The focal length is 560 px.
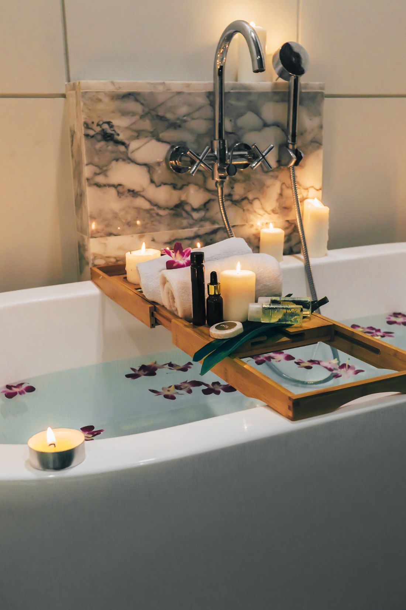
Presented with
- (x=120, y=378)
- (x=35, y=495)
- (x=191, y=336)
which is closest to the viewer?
(x=35, y=495)

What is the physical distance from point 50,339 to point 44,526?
823mm

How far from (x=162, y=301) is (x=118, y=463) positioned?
20.2 inches

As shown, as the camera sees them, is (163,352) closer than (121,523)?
No

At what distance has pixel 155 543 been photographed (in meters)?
0.79

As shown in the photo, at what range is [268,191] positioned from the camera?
1879 millimetres

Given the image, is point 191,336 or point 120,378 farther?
point 120,378

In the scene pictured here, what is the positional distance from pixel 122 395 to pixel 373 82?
4.94 feet

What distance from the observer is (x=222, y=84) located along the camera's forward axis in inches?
62.3

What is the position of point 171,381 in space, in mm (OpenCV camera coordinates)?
(-87, 208, 1512)

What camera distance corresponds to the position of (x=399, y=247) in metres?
2.04

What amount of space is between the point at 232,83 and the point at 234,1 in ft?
0.93

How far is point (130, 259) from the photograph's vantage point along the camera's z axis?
151 cm

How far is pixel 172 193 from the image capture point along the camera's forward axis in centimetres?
173

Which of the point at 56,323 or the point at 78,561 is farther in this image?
the point at 56,323

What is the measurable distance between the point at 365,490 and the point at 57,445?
0.49 meters

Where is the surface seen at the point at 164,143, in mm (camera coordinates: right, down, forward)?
(-117, -487, 1679)

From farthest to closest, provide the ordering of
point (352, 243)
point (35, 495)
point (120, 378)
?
point (352, 243) → point (120, 378) → point (35, 495)

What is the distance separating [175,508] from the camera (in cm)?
79

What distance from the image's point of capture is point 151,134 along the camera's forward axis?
1652 millimetres

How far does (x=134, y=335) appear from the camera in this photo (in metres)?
1.66

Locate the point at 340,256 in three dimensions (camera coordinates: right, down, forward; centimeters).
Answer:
(48, -17, 194)

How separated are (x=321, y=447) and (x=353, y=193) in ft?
4.99
